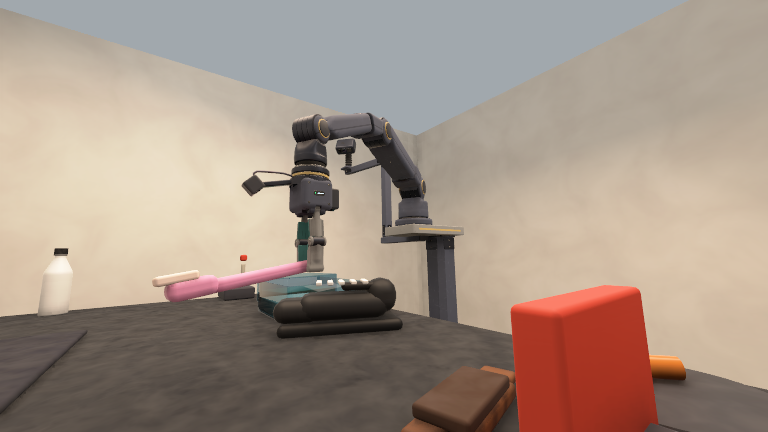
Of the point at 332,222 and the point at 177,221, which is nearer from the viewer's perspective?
the point at 177,221

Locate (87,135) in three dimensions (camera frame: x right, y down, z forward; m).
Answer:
(-1.797, -0.488, 1.767)

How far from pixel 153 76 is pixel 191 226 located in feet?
3.472

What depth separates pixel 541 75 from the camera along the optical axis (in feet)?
7.615

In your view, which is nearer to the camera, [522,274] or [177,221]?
[177,221]

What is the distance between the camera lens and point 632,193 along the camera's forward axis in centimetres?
181.7

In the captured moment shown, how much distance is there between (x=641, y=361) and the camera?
0.748ft

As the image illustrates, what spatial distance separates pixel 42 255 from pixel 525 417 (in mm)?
2428

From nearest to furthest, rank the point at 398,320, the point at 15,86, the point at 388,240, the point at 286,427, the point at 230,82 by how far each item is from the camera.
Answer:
the point at 286,427
the point at 398,320
the point at 388,240
the point at 15,86
the point at 230,82

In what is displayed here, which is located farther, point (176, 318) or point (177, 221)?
point (177, 221)

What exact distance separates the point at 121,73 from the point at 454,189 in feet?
8.949

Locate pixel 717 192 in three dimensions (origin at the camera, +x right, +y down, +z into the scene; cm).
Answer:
(175.5, -12.4, 153.5)

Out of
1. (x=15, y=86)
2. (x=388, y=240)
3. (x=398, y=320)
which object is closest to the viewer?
(x=398, y=320)

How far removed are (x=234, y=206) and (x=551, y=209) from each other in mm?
2391

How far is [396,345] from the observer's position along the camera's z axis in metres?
0.559

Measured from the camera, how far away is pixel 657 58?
5.782ft

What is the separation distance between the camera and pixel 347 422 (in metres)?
0.304

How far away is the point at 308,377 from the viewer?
0.419 metres

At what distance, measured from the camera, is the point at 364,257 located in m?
2.837

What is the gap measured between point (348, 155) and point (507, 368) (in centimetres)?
118.9

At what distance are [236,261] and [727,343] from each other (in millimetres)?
2934

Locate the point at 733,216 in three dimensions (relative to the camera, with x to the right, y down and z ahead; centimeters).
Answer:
(178.1, 0.3, 148.7)

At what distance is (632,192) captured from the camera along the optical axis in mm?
1818
